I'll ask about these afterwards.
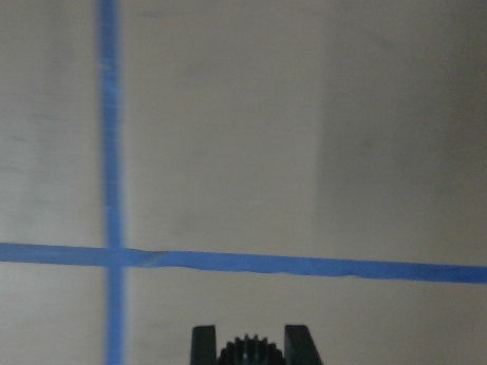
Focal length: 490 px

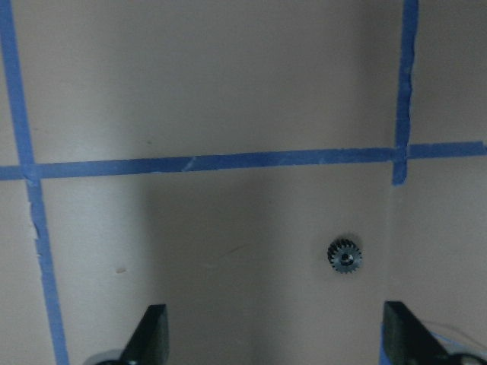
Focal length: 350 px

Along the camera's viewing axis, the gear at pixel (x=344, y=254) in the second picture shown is 246 millimetres out.
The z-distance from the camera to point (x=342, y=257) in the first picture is 258 millimetres.
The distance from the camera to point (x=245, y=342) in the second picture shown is 261 millimetres.
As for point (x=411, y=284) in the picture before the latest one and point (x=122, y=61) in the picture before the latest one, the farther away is point (x=411, y=284) in the picture before the latest one.
